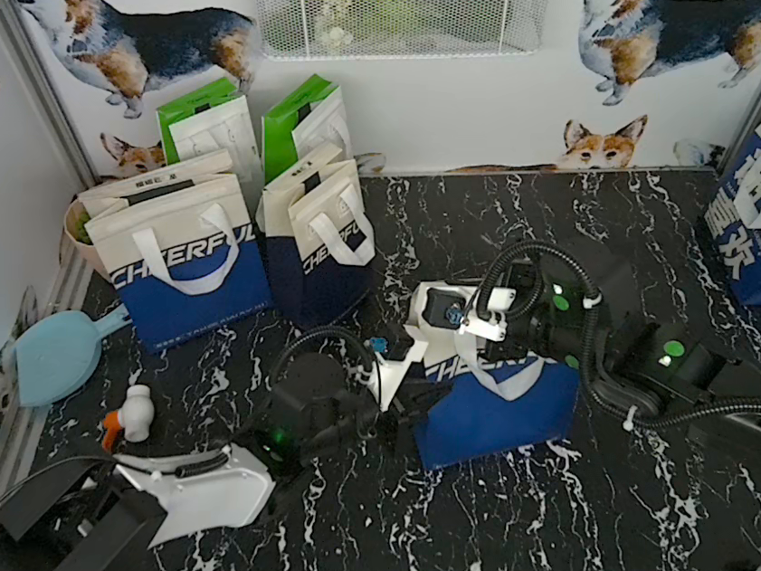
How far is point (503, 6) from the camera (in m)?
0.871
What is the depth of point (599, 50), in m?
1.090
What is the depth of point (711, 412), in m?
0.505
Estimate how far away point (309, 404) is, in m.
0.651
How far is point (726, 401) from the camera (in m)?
0.504
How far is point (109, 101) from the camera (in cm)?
114.4
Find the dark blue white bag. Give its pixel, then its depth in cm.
(319, 253), 90.1 cm
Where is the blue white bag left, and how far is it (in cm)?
(178, 245), 90.4 cm
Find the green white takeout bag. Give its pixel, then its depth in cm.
(212, 122), 96.6 cm
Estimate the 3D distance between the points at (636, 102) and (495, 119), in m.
0.242
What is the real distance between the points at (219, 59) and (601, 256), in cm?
75.8
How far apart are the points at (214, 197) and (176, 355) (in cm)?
27.8
